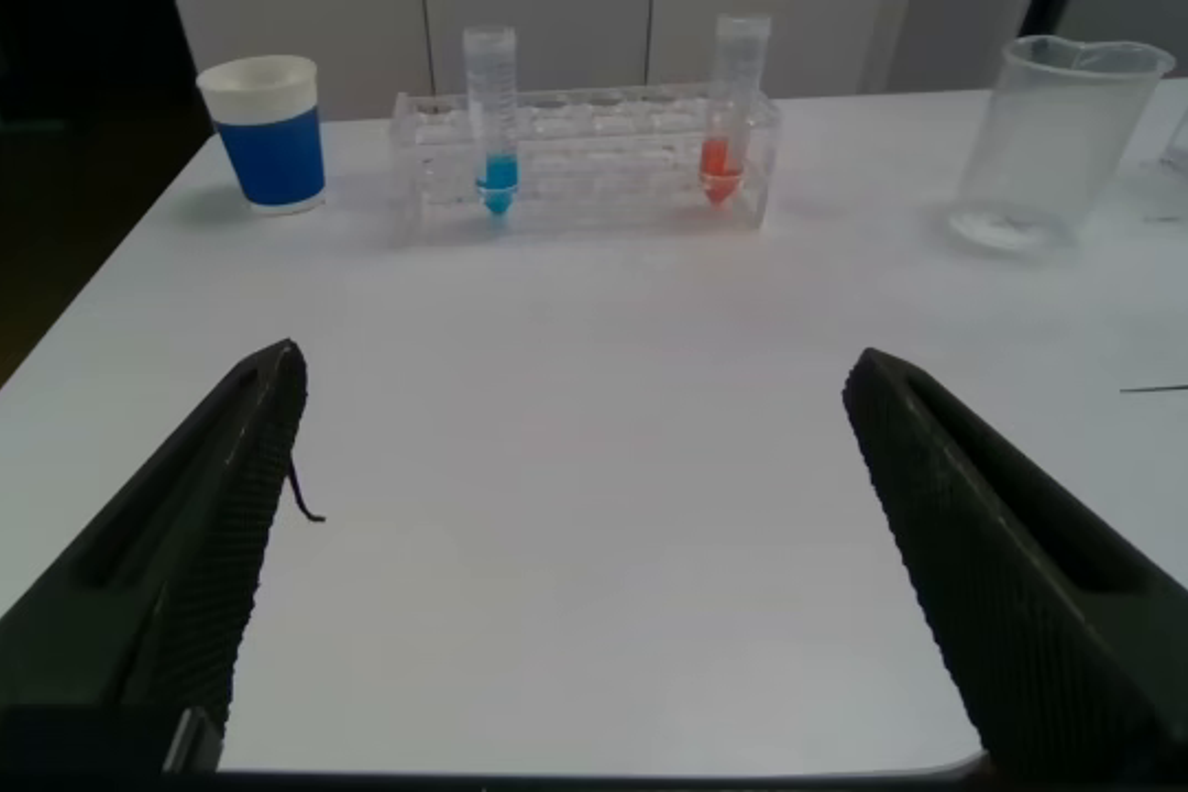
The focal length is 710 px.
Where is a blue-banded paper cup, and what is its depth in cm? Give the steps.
Position in the image: (260, 89)
Opposite edges: (256, 59), (267, 212)
Apparent size = √((267 - 256)² + (212 - 59)²) = 153 px
Physical size ≈ 10.3 cm
Distance = focal length × physical size / apparent size = 710 × 10.3 / 153 = 47.8 cm
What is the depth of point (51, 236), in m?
2.201
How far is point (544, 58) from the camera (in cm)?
128.8
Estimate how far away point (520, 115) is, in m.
0.458
